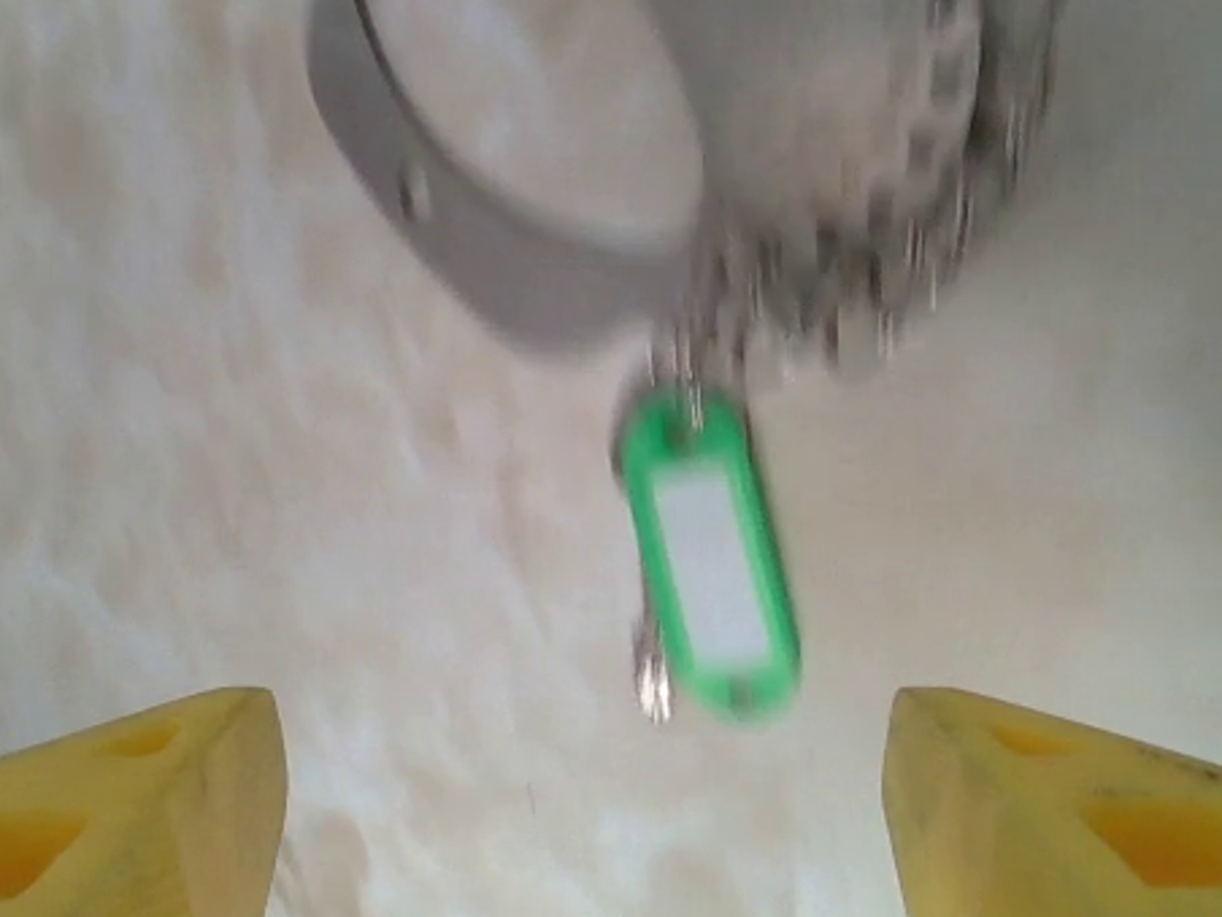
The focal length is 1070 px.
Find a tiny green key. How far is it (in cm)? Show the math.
Location: (690, 474)
Edge pixels: (670, 388), (748, 719)
Apparent span = sqrt((748 - 670)^2 + (719 - 388)^2) = 340 px
Actual span ≈ 5.2 cm
Distance from the camera = focal length * actual span / apparent span = 1070 * 5.2 / 340 = 16.4 cm
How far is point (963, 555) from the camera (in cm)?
13.8
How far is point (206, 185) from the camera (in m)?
0.271
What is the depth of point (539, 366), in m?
0.190
